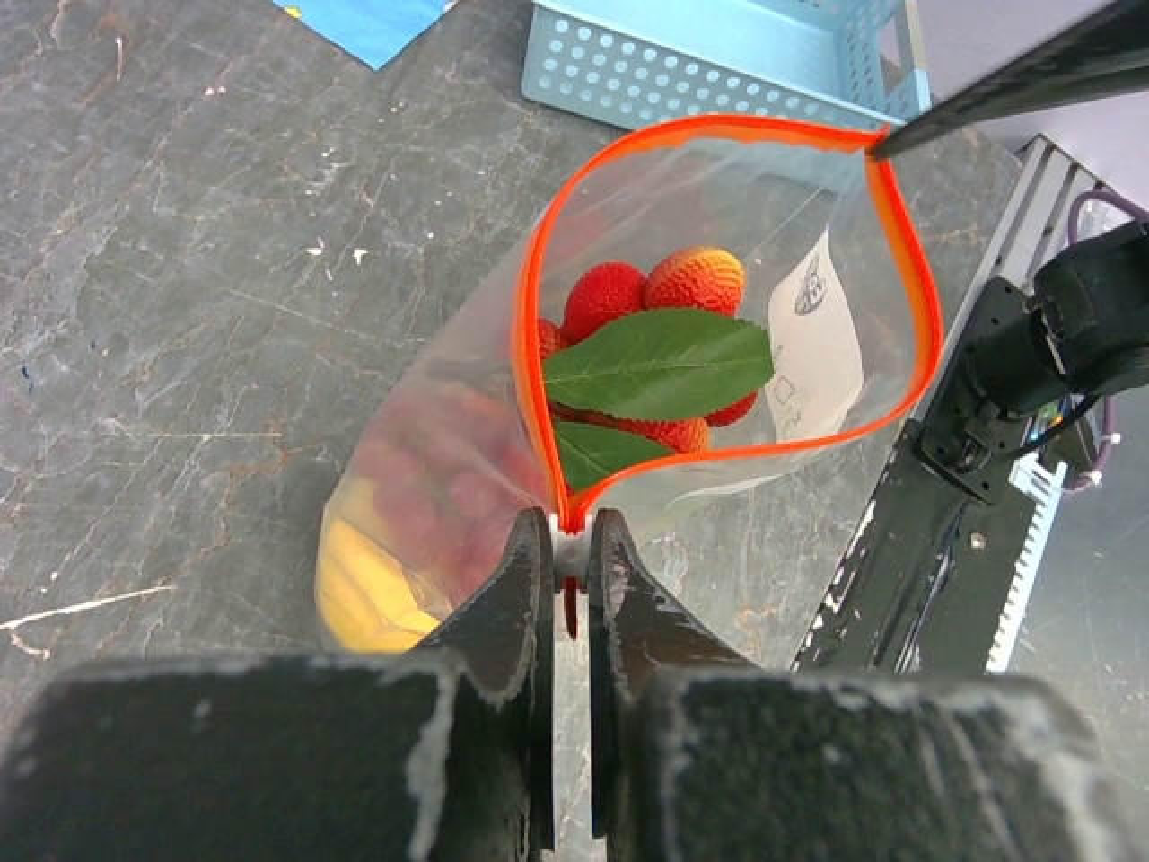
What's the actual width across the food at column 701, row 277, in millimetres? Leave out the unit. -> 20
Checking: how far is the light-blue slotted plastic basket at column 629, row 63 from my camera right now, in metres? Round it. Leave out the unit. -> 0.46
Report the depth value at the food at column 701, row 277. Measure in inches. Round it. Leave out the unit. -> 10
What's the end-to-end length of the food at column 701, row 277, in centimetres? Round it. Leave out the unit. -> 3
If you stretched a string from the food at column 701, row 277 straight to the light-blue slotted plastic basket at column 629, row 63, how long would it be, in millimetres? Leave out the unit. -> 285
